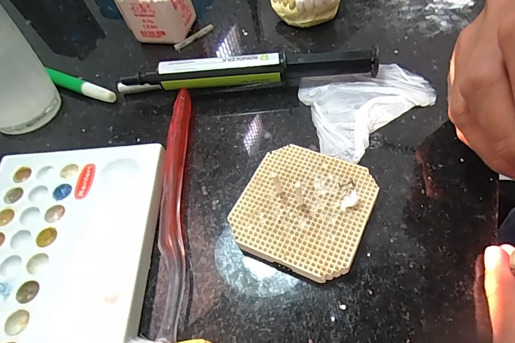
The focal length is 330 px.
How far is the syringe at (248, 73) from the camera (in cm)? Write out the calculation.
Endpoints: (121, 78), (378, 62)
Actual size ~ 17.1 cm
Apparent size = sqrt((378 - 121)**2 + (78 - 62)**2) = 257 px
Depth = focal length * actual size / apparent size = 330 * 17.1 / 257 = 22.0 cm
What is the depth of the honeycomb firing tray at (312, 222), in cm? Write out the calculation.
Endpoints: (245, 187), (363, 233)
Actual size ~ 6.7 cm
Apparent size = sqrt((363 - 245)**2 + (233 - 187)**2) = 127 px
Depth = focal length * actual size / apparent size = 330 * 6.7 / 127 = 17.4 cm
